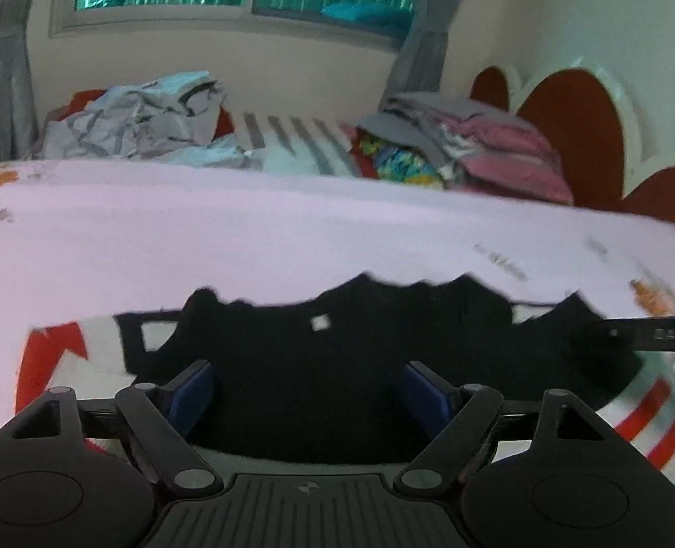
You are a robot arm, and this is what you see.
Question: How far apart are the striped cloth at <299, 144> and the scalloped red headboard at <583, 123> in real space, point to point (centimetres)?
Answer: 106.0 cm

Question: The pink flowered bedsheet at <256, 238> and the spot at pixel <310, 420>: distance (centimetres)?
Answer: 16.7 cm

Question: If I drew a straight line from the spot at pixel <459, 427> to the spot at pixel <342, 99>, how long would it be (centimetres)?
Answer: 176.2 cm

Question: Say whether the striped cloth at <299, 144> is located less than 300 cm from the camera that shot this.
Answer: yes

